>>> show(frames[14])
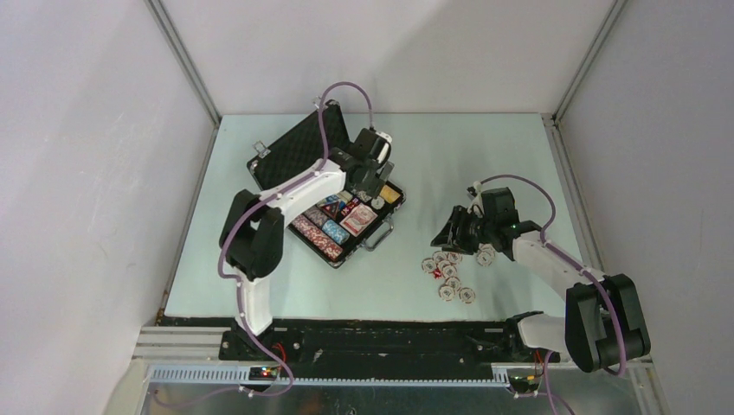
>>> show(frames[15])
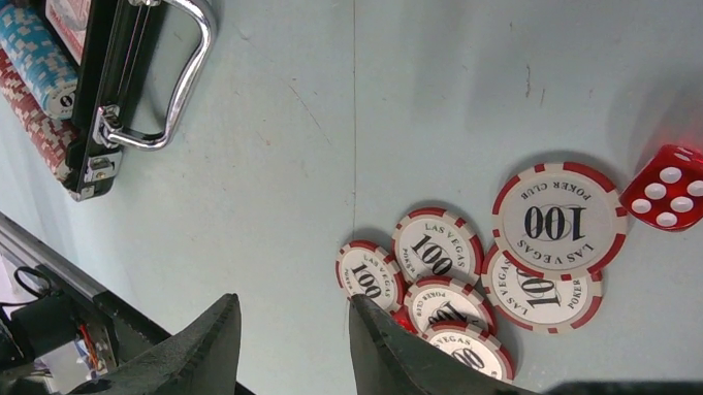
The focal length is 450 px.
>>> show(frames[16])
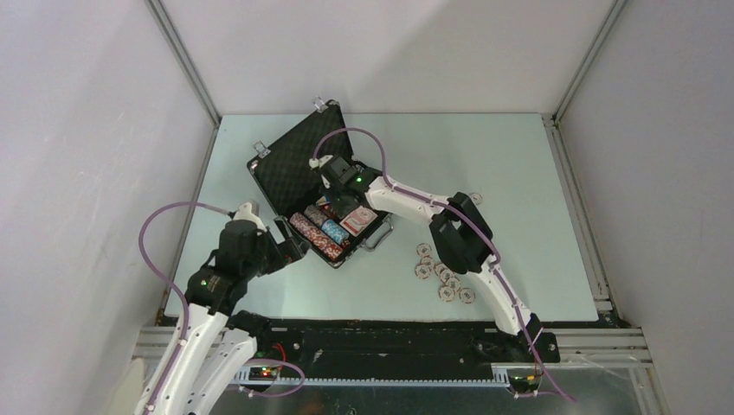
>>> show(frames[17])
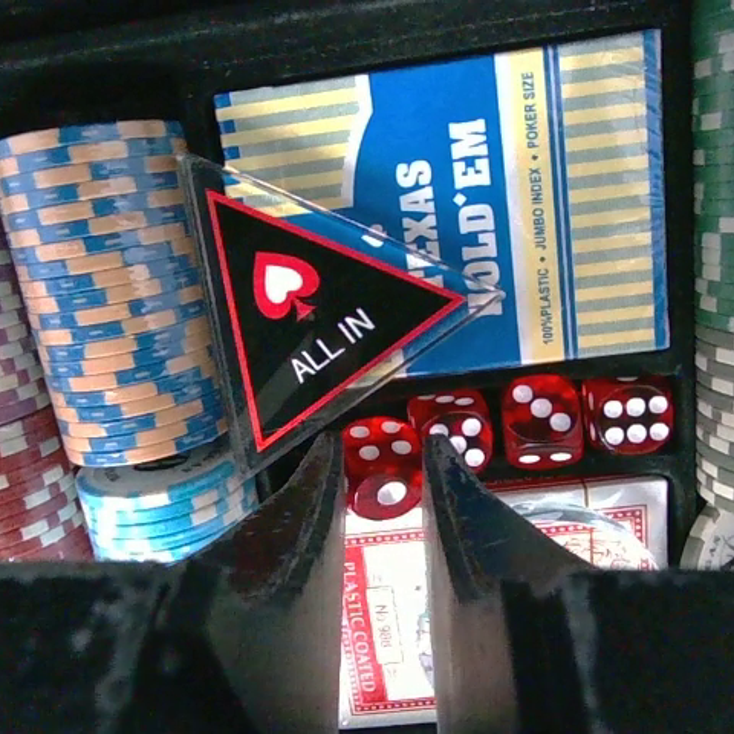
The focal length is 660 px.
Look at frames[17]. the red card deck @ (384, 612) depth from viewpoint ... 16.7 cm
